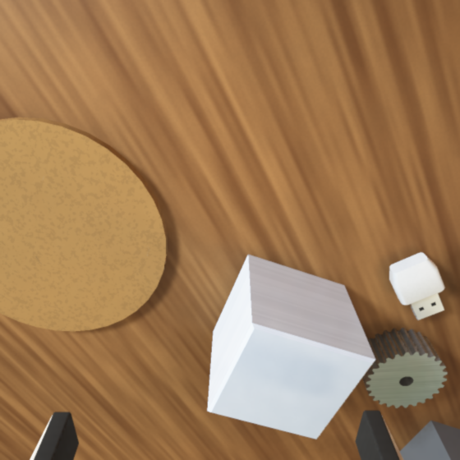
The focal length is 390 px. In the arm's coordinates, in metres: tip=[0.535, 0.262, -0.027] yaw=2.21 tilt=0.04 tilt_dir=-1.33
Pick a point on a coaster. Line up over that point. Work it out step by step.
Coaster: pixel (74, 228)
Going straight down, the gripper lands at: (223, 304)
Gap right in the picture ≈ -0.061 m
Gap up in the picture ≈ 0.039 m
Picture right, in the arm's axes = (cos(yaw), sin(yaw)) = (cos(2.21), sin(2.21)) = (-0.597, 0.803)
Picture up, in the arm's axes = (-sin(yaw), cos(yaw)) = (-0.803, -0.597)
Move = gap right × picture right + gap up × picture up = -0.061 × (-0.597, 0.803) + 0.039 × (-0.803, -0.597) = (0.005, -0.072) m
Target = tip + move = (0.535, 0.262) + (0.005, -0.072) = (0.540, 0.190) m
Length of the move = √(0.005² + (-0.072)²) = 0.072 m
Lined up before the move (within 0.02 m)? 0.072 ≥ 0.02, so no
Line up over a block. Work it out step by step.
Block: pixel (286, 350)
Going straight down, the gripper lands at: (223, 304)
Gap right in the picture ≈ 0.022 m
Gap up in the picture ≈ 0.017 m (measured in the arm's xy plane; from this camera angle, the point appears below the landing spot)
Picture right, in the arm's axes = (cos(yaw), sin(yaw)) = (cos(2.21), sin(2.21)) = (-0.597, 0.803)
Picture up, in the arm's axes = (-sin(yaw), cos(yaw)) = (-0.803, -0.597)
Move = gap right × picture right + gap up × picture up = 0.022 × (-0.597, 0.803) + 0.017 × (-0.803, -0.597) = (-0.027, 0.008) m
Target = tip + move = (0.535, 0.262) + (-0.027, 0.008) = (0.508, 0.270) m
Length of the move = √((-0.027)² + 0.008²) = 0.028 m
Lined up before the move (within 0.02 m)? 0.028 ≥ 0.02, so no
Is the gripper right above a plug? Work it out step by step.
Plug: pixel (417, 284)
Going straight down, the gripper lands at: (223, 304)
Gap right in the picture ≈ 0.080 m
Gap up in the picture ≈ 0.019 m
Picture right, in the arm's axes = (cos(yaw), sin(yaw)) = (cos(2.21), sin(2.21)) = (-0.597, 0.803)
Picture up, in the arm's axes = (-sin(yaw), cos(yaw)) = (-0.803, -0.597)
Move = gap right × picture right + gap up × picture up = 0.080 × (-0.597, 0.803) + 0.019 × (-0.803, -0.597) = (-0.063, 0.053) m
Target = tip + move = (0.535, 0.262) + (-0.063, 0.053) = (0.472, 0.315) m
Length of the move = √((-0.063)² + 0.053²) = 0.082 m
Lined up (within 0.02 m)? 0.082 ≥ 0.02, so no
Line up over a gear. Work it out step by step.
Gear: pixel (403, 369)
Going straight down, the gripper lands at: (223, 304)
Gap right in the picture ≈ 0.081 m
Gap up in the picture ≈ -0.022 m
Picture right, in the arm's axes = (cos(yaw), sin(yaw)) = (cos(2.21), sin(2.21)) = (-0.597, 0.803)
Picture up, in the arm's axes = (-sin(yaw), cos(yaw)) = (-0.803, -0.597)
Move = gap right × picture right + gap up × picture up = 0.081 × (-0.597, 0.803) + (-0.022) × (-0.803, -0.597) = (-0.031, 0.078) m
Target = tip + move = (0.535, 0.262) + (-0.031, 0.078) = (0.504, 0.340) m
Length of the move = √((-0.031)² + 0.078²) = 0.084 m
Lined up before the move (within 0.02 m)? 0.084 ≥ 0.02, so no
